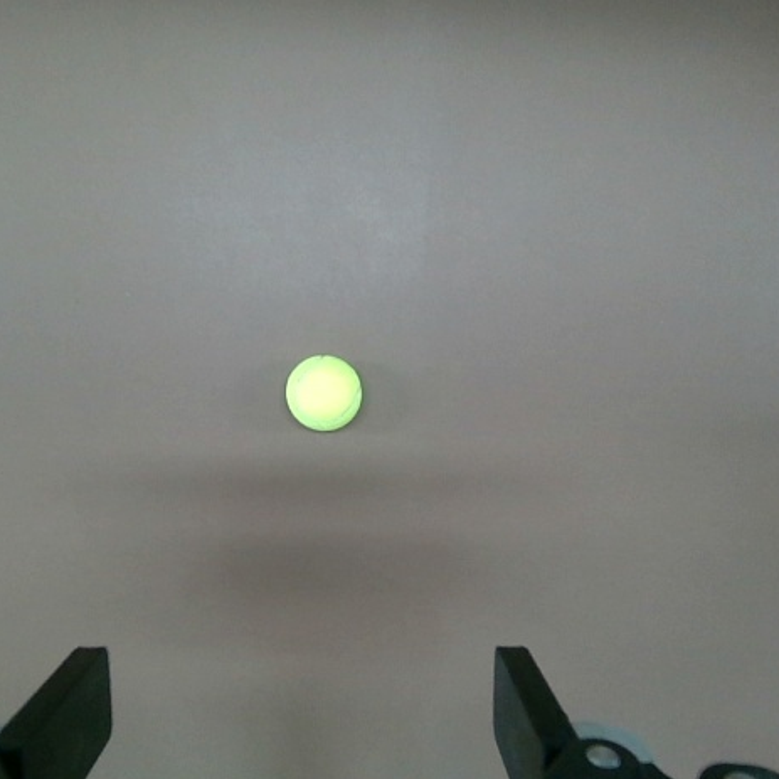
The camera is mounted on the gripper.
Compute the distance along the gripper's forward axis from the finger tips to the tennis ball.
39.4 centimetres
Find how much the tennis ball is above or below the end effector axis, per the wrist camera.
4.3 centimetres up
